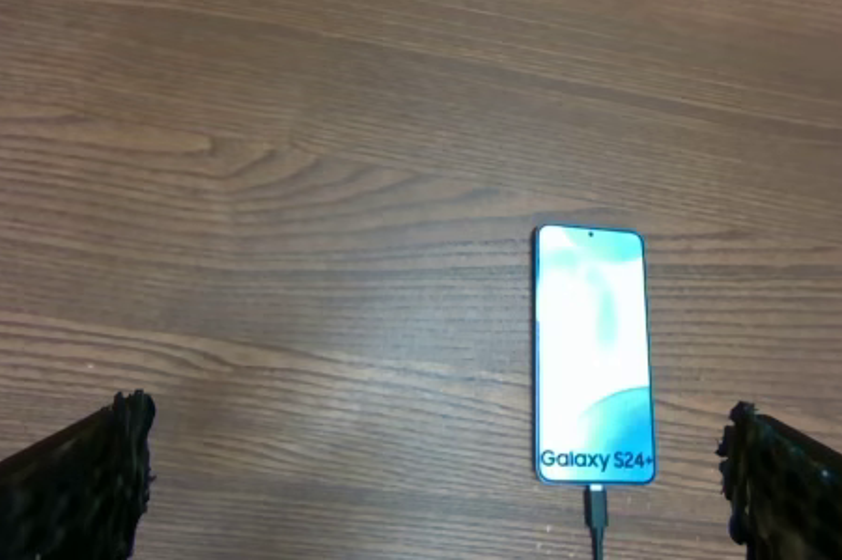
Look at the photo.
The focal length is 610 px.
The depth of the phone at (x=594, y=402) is 368 millimetres.
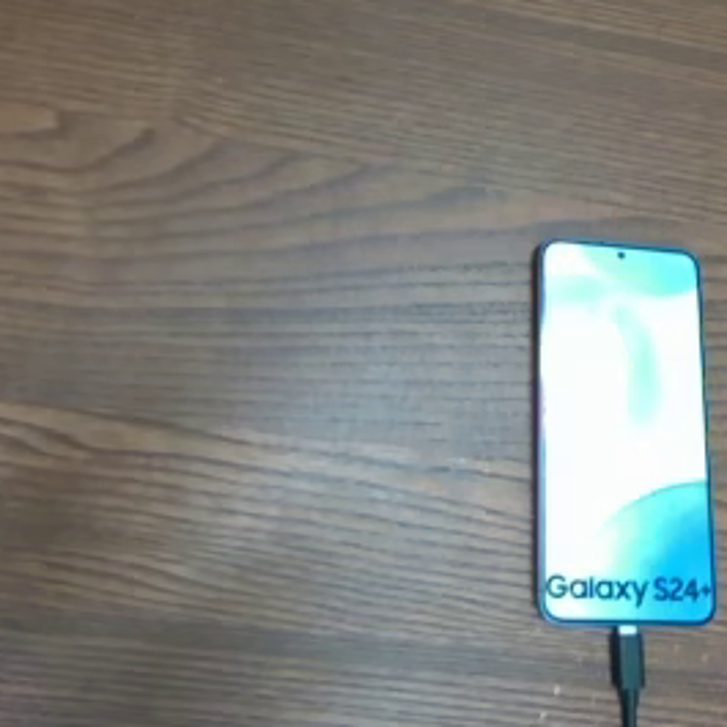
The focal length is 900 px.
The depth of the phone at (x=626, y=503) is 365 millimetres.
